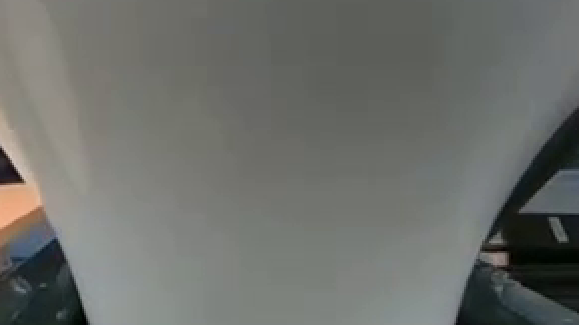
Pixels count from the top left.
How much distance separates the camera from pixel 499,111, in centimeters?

Estimated at 6.4 cm.

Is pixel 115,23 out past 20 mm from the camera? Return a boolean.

true

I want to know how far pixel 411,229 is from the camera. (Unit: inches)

2.7 in from the camera.

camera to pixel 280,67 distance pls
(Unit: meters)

0.056 m from the camera.

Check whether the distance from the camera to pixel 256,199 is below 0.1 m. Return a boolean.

true

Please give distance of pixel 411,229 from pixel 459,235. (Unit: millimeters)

The distance is about 7 mm.

